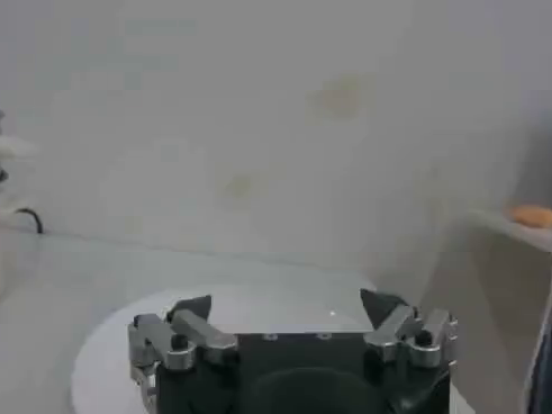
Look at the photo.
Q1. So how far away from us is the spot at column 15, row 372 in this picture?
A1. 12.7 in

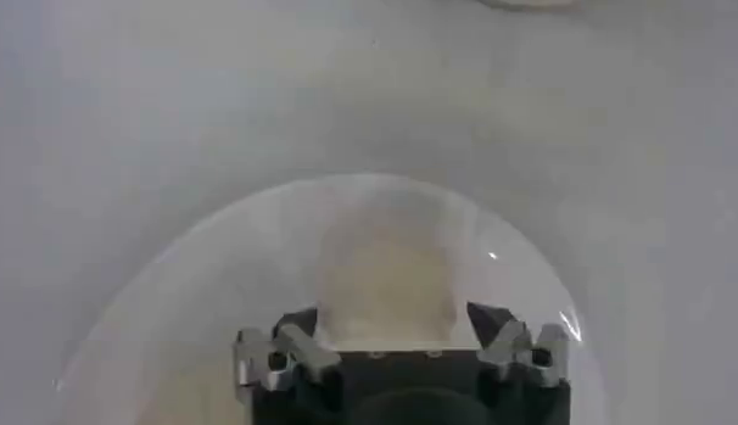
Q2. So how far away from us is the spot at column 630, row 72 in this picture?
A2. 12.2 in

